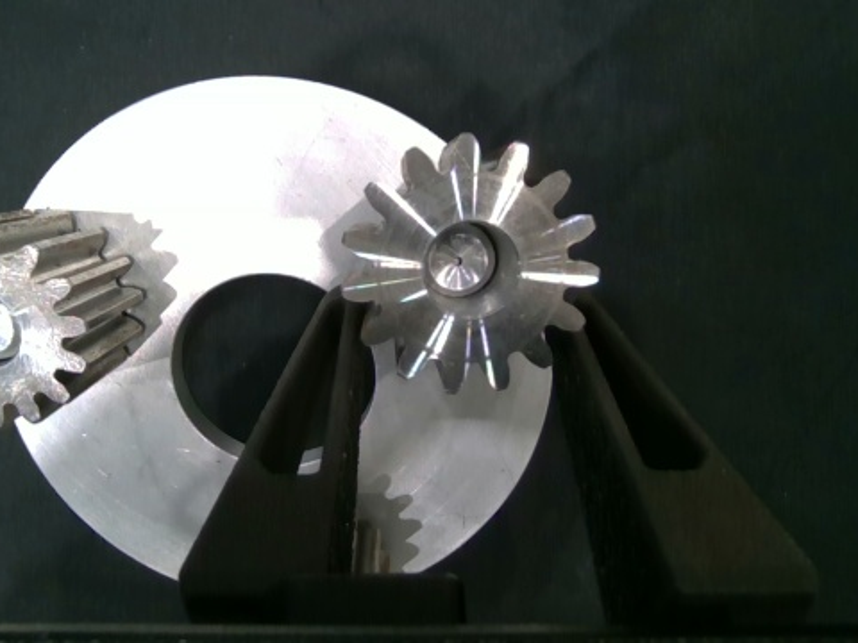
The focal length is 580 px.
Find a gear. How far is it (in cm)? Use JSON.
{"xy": [465, 275], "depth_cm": 9.6}
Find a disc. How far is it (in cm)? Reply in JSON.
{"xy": [238, 159], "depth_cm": 12.5}
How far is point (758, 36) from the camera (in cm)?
12.9
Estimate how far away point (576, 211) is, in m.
0.140
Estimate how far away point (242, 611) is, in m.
0.065
